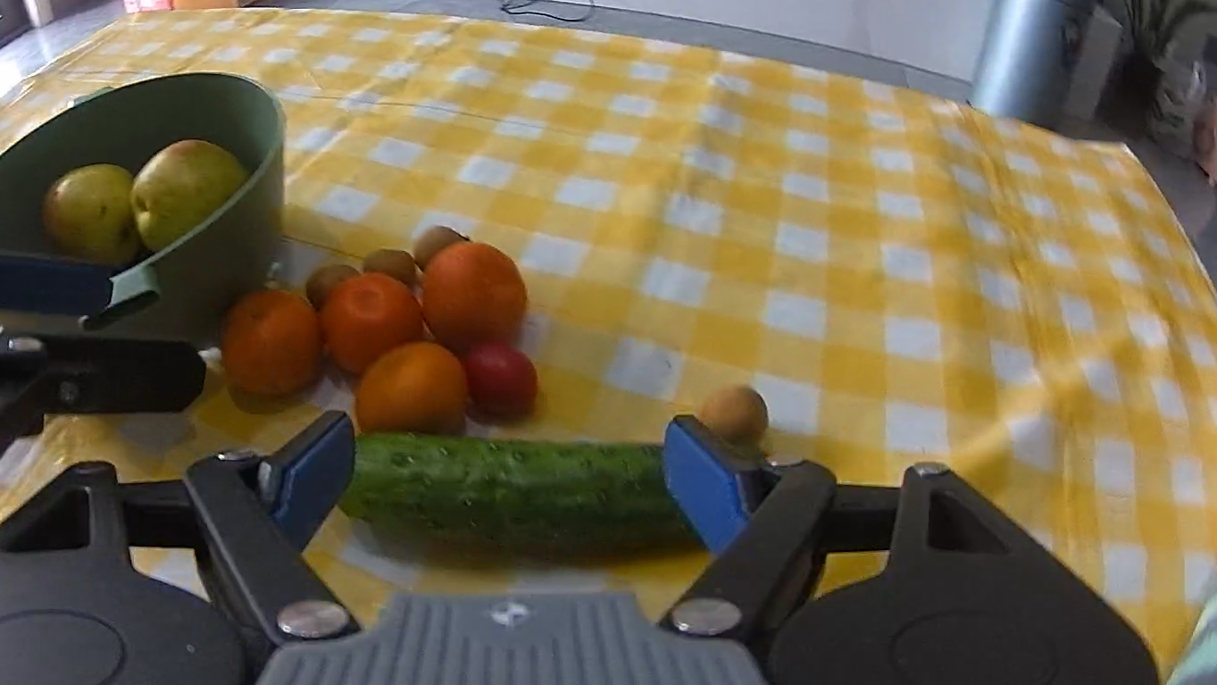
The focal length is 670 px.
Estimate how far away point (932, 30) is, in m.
1.378
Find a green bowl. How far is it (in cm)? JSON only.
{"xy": [181, 291], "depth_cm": 24.8}
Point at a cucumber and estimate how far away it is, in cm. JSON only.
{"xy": [523, 497], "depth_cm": 20.6}
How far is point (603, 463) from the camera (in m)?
0.212
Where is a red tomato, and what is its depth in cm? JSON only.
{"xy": [499, 372], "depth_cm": 26.2}
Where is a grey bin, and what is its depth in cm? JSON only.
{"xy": [1045, 5], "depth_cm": 101.6}
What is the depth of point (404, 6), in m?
1.759
